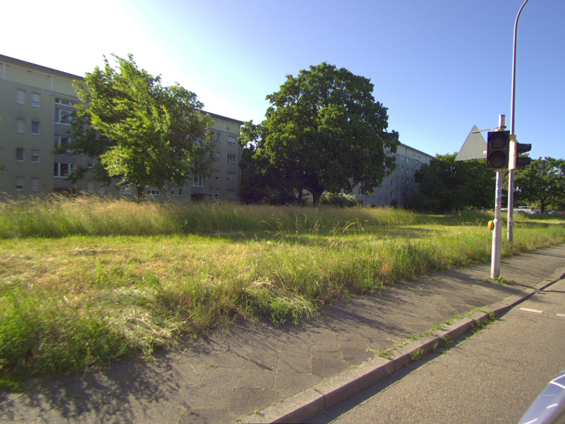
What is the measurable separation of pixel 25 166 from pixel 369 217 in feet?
108

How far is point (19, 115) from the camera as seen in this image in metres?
33.0

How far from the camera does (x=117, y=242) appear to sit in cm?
853

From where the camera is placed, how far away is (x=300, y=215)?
1717 centimetres

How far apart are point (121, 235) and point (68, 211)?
1.81 meters

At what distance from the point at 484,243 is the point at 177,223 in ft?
33.0

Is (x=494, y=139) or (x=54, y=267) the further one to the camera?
(x=494, y=139)

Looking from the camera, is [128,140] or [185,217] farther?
[128,140]

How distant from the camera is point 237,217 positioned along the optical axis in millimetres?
14267

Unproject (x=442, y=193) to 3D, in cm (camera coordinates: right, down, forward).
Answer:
(2992, -326, 6577)

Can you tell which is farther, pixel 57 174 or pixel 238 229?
pixel 57 174

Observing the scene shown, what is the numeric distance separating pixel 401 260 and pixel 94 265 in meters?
5.68

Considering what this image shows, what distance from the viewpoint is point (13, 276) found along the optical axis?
15.6 feet

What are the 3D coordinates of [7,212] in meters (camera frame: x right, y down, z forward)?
(-7.49, 0.01, 9.48)

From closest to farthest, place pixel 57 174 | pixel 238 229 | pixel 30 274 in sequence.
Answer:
pixel 30 274 < pixel 238 229 < pixel 57 174

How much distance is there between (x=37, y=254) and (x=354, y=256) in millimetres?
6073

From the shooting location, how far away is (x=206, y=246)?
28.3 feet

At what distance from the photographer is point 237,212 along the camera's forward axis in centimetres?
1460

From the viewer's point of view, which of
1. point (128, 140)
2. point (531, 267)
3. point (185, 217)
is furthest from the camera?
point (128, 140)

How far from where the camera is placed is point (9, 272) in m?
5.10

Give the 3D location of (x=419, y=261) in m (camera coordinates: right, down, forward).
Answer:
(3.09, 1.08, 7.93)

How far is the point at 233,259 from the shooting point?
7060mm

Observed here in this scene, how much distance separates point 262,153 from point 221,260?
28.6 metres
